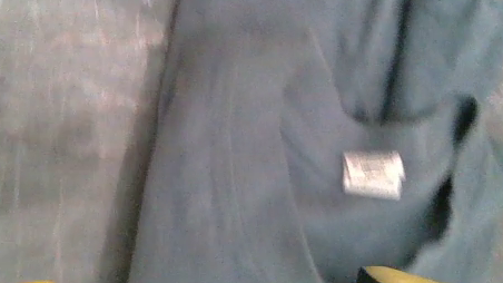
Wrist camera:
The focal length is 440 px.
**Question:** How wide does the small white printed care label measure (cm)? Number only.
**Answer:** 2.2

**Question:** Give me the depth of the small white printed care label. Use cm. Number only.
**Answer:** 21.6

